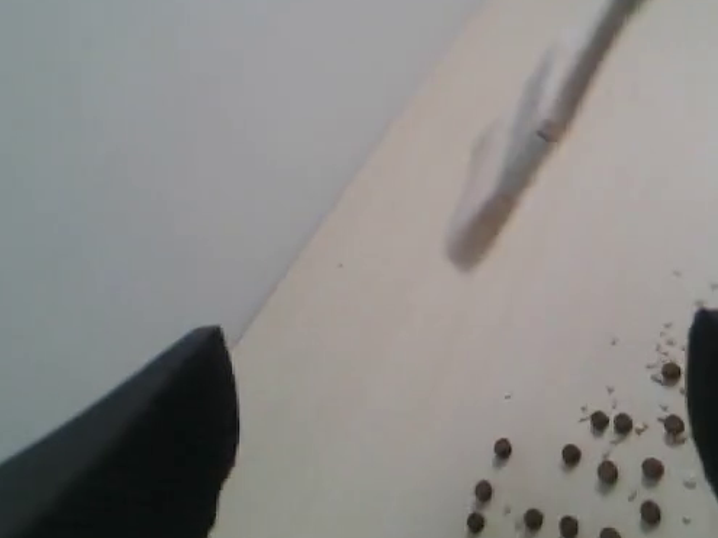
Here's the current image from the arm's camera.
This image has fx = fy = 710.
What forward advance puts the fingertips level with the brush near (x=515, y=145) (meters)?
0.394 m
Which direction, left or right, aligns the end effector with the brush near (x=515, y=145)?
right
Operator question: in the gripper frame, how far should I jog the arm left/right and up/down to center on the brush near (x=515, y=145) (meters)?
right: 0.046 m, down: 0.087 m
